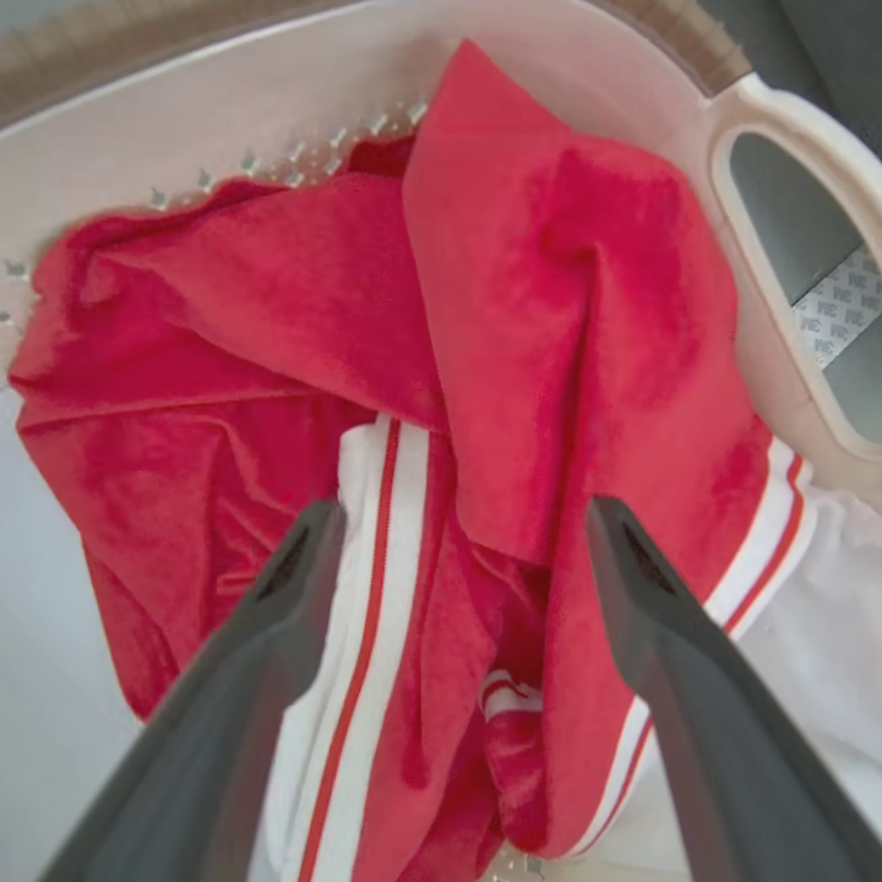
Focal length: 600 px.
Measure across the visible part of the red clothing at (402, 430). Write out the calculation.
True span ≈ 18.4 cm
Edges: (290, 190), (594, 838)
Span in pixels = √((594 - 290)² + (838 - 190)²) = 716 px
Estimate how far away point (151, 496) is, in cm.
18.5
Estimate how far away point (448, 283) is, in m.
0.124
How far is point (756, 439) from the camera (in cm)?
15.2
